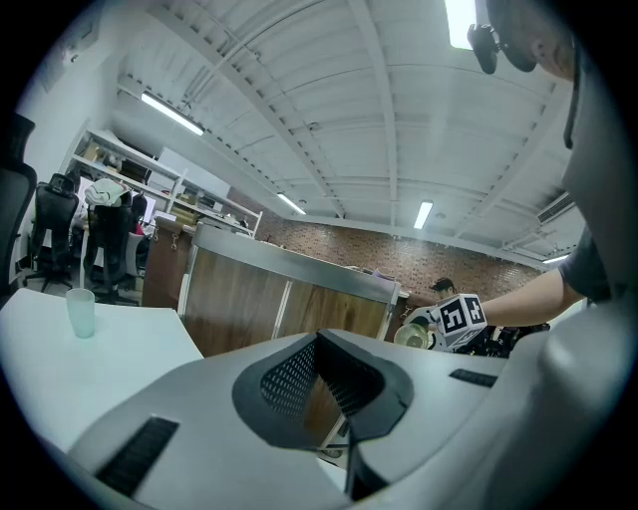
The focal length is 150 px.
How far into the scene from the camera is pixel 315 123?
5.528 ft

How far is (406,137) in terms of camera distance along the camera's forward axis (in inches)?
58.94

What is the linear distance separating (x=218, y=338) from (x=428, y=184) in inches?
127.02

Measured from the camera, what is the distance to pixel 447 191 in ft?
6.859

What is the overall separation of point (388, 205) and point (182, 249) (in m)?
3.736

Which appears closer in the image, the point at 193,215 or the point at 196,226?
the point at 196,226

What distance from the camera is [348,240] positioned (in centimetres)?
430.3

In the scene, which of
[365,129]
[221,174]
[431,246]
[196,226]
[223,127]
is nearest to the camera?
[196,226]

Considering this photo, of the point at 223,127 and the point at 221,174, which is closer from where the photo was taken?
the point at 223,127

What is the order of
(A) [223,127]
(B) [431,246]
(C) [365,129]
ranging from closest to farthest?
(C) [365,129]
(A) [223,127]
(B) [431,246]

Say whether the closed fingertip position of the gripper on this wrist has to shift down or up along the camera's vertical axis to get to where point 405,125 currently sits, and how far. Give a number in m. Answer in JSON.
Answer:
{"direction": "up", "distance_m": 1.596}

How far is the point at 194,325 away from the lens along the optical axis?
424 mm

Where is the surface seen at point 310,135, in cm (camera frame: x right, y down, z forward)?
(-11.1, -179.8, 195.0)

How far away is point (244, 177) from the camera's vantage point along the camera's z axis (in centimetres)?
345.2

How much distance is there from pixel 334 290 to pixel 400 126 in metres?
2.112

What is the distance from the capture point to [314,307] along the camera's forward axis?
46.7 cm

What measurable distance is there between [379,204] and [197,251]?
144.86 inches

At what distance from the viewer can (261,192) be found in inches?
157.91

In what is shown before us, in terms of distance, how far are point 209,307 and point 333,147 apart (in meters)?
2.576

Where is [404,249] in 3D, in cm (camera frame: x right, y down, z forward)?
(226.8, -11.0, 364.0)

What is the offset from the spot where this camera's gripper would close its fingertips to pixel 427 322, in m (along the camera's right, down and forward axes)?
(0.240, 0.103, 0.171)

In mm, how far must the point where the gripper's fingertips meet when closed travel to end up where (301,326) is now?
399

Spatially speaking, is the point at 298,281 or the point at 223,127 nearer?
the point at 298,281

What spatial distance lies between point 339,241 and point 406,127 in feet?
10.839

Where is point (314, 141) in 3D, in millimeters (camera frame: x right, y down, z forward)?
(-52, -1772, 2062)

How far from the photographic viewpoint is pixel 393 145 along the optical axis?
4.945 ft

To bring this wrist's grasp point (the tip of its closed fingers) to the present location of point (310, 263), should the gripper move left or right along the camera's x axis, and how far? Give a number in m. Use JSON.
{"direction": "left", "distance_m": 0.031}
